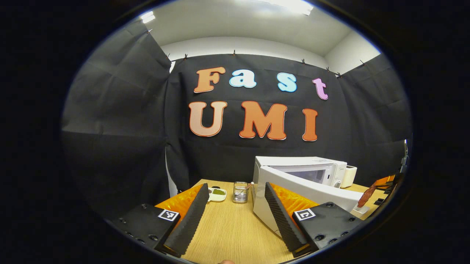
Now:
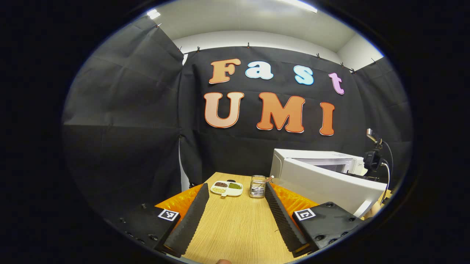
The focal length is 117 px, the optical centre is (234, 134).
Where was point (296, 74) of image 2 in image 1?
[279, 82]
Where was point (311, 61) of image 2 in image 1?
[295, 67]
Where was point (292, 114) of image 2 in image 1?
[274, 122]
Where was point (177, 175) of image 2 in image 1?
[164, 182]
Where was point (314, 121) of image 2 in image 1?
[297, 128]
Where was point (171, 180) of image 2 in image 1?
[159, 187]
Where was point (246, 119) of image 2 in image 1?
[229, 128]
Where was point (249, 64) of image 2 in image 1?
[233, 73]
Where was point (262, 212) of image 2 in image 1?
[244, 216]
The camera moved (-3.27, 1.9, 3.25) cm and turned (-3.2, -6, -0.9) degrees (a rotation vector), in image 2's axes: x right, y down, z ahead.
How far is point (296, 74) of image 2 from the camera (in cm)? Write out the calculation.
In image 1: (279, 82)
Lens distortion: too large to triangulate
Estimated depth: about 78.3 cm
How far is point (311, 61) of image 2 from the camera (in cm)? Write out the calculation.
In image 1: (295, 67)
Lens distortion: too large to triangulate
Estimated depth: about 75.5 cm
